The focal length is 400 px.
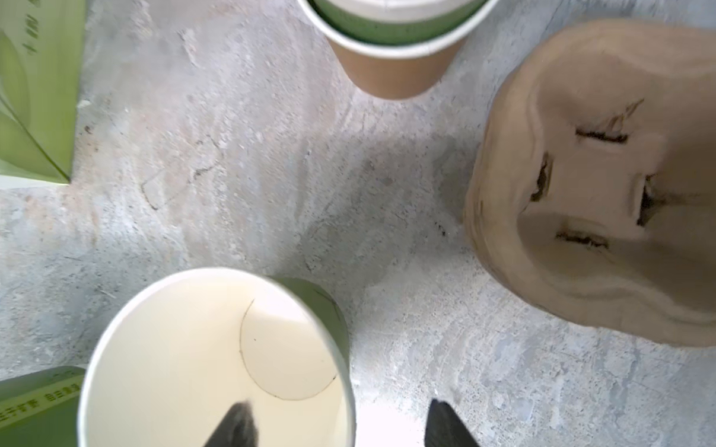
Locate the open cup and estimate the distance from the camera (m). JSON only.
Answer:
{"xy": [184, 370], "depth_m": 0.175}

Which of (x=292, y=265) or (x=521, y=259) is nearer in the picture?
(x=521, y=259)

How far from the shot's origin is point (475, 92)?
229 mm

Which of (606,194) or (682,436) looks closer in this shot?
(606,194)

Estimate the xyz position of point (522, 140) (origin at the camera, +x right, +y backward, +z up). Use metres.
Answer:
(0.060, -0.149, 0.029)

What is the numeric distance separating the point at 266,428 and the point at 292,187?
0.404 feet

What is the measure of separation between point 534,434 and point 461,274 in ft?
0.277

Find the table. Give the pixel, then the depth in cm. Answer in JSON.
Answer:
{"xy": [368, 191], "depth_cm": 23.2}

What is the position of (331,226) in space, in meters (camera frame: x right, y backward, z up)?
(-0.015, -0.233, -0.001)

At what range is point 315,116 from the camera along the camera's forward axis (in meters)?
0.236

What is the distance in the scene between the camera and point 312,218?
9.21 inches

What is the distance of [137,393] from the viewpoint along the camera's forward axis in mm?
147

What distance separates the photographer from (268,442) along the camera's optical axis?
20.7 centimetres

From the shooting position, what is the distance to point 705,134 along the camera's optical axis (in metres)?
0.168

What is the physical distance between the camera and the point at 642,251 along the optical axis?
0.596 feet

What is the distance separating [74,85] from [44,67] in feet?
0.078

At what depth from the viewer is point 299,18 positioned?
239 mm

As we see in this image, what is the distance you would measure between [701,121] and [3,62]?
327mm

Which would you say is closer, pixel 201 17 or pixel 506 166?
pixel 506 166
